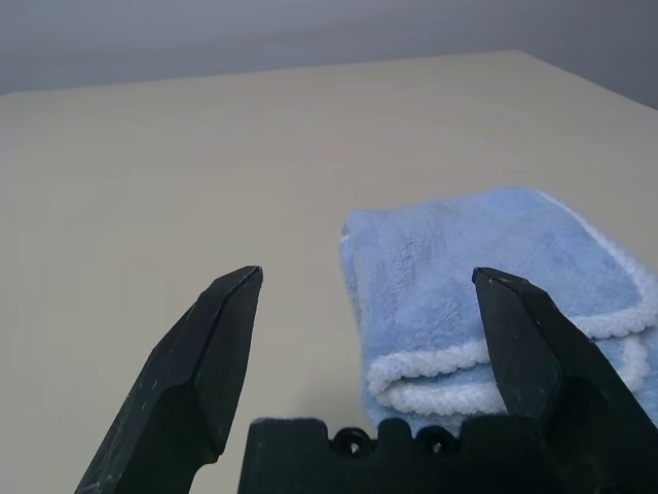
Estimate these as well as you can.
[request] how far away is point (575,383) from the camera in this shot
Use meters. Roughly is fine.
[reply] About 0.07 m
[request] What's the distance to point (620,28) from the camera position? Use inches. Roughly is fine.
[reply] About 31 in
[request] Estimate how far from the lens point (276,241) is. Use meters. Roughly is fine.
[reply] About 0.31 m
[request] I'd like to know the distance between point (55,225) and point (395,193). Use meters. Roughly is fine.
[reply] About 0.31 m
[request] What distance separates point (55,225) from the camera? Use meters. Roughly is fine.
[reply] About 0.35 m
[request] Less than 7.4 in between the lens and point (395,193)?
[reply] No
